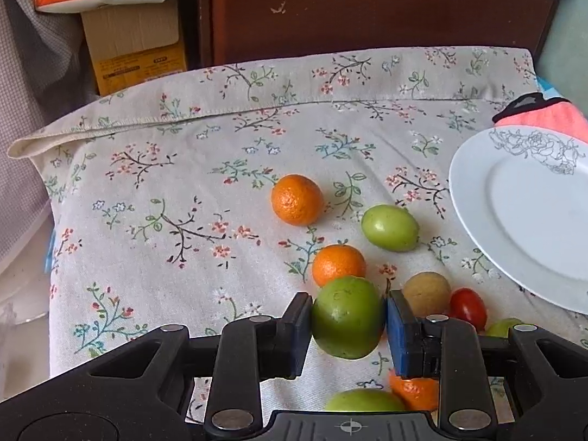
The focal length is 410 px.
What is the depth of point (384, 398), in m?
0.165
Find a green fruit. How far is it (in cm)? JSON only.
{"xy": [347, 320], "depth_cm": 13.5}
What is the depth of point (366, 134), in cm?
34.2
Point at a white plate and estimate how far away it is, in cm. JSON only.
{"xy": [564, 221], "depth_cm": 28.5}
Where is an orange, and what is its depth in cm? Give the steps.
Pixel: (296, 197)
Opposite edges: (273, 188), (321, 212)
Apparent size = sqrt((321 - 273)**2 + (212 - 188)**2) = 54 px
True size ~ 3.3 cm
Distance from the camera = focal length * true size / apparent size = 410 * 3.3 / 54 = 25.1 cm
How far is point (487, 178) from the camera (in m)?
0.308
